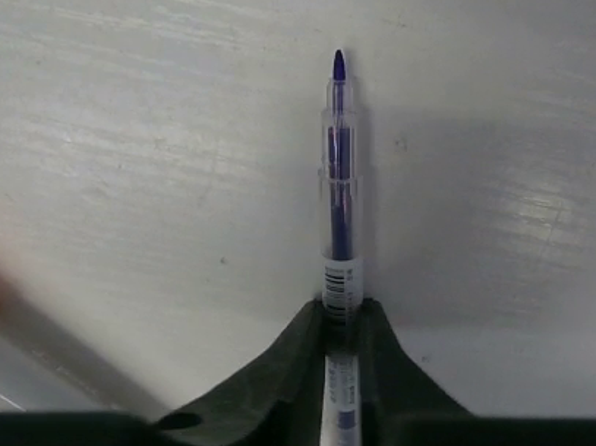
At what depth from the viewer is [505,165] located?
123 mm

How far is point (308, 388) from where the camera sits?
0.097m

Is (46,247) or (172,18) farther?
(46,247)

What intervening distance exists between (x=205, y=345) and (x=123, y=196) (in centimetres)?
4.6

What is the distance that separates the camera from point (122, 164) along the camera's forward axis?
133 millimetres

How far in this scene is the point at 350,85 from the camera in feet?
0.389

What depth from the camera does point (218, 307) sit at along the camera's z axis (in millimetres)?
150

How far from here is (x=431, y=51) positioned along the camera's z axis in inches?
4.46

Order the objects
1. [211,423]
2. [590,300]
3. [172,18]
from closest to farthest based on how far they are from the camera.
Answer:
[211,423], [172,18], [590,300]

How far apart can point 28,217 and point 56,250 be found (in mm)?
10

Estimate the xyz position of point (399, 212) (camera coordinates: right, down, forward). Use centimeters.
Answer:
(2.3, -0.2, 13.1)

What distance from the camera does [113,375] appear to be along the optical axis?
16.4 cm

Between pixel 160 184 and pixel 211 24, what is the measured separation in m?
0.038

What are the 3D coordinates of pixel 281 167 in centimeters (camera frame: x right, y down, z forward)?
(-0.3, -1.2, 12.9)

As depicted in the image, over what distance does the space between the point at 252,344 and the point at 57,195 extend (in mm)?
60

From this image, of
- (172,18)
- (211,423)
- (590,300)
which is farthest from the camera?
(590,300)

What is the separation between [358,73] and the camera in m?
0.117

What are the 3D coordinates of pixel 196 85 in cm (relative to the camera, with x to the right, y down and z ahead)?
(-2.1, -2.8, 12.2)

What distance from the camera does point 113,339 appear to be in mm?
158

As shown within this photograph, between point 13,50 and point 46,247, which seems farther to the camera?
point 46,247

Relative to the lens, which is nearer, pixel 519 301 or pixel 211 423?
pixel 211 423

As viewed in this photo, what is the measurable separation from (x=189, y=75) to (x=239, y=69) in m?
0.010

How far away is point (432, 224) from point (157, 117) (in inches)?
2.57
